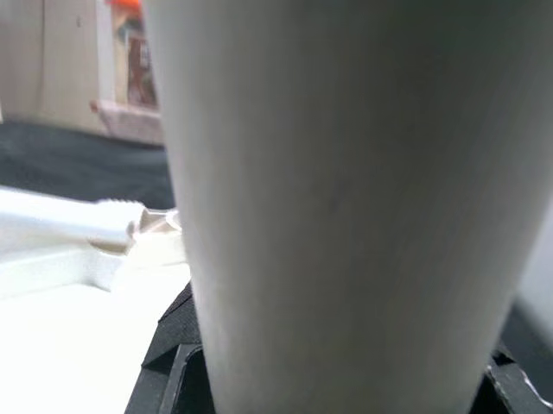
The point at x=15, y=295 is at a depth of 9 inches.
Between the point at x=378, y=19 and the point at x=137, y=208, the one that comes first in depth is the point at x=378, y=19.
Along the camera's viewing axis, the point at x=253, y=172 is 2 inches out.
